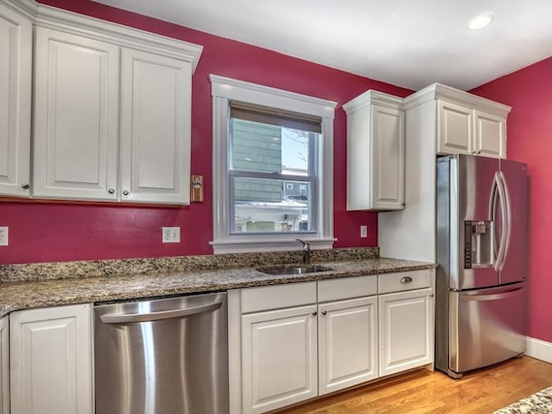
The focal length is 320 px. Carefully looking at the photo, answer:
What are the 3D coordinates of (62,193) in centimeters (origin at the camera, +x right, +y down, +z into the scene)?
(-115, -7, 179)

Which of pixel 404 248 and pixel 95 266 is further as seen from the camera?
pixel 404 248

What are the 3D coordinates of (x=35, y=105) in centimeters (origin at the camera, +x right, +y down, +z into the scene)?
(-125, -53, 173)

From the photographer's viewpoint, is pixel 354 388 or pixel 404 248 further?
pixel 404 248

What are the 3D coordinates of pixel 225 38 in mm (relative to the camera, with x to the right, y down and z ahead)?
(-392, -1323, 2553)

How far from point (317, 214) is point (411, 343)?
128cm

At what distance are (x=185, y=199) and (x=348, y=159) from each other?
1.60 metres

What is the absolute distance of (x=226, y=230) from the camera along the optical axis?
98.4 inches

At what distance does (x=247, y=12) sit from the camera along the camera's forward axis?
2227 mm

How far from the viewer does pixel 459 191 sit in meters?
2.46

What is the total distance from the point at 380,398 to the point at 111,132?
246 cm

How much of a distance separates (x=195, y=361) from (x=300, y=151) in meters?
1.88

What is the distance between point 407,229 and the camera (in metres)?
2.86

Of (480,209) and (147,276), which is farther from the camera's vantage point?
(480,209)

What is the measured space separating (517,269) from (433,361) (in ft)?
3.58

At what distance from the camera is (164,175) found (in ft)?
6.56

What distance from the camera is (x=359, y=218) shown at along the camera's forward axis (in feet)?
10.1

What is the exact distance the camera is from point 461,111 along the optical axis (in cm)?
277

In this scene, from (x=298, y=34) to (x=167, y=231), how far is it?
1.77 meters

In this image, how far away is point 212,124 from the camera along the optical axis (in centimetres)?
248

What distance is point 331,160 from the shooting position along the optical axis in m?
2.93
